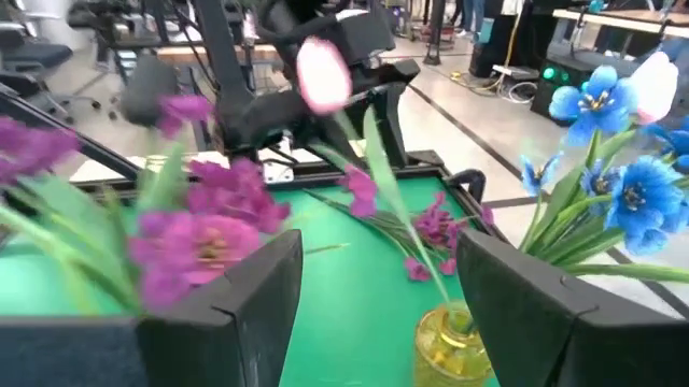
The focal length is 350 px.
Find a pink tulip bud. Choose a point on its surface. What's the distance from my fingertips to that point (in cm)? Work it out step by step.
Where the fingertips would meet: at (377, 250), depth: about 10.9 cm
Pink tulip bud: at (322, 73), depth: about 23.5 cm
Ahead = object depth - fingertip depth = 23.5 - 10.9 = 12.6 cm
Right of the fingertips: about -2.4 cm
Down from the fingertips: about -9.8 cm
Straight-line distance = sqrt(ahead^2 + right^2 + down^2) = sqrt(12.6^2 + (-2.4)^2 + (-9.8)^2) = 16.1 cm
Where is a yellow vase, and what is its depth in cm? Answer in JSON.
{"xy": [458, 343], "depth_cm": 28.0}
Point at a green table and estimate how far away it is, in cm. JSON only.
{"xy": [345, 290], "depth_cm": 44.4}
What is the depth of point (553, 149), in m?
2.56
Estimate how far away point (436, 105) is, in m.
3.32
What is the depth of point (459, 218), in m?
0.54
